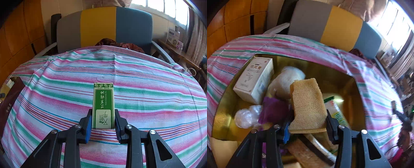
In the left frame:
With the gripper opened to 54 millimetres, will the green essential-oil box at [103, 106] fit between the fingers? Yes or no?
Yes.
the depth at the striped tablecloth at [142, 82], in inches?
8.1 inches.
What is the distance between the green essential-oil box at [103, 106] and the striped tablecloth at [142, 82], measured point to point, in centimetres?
15.3 centimetres.
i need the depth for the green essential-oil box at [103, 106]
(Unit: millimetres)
109 millimetres.
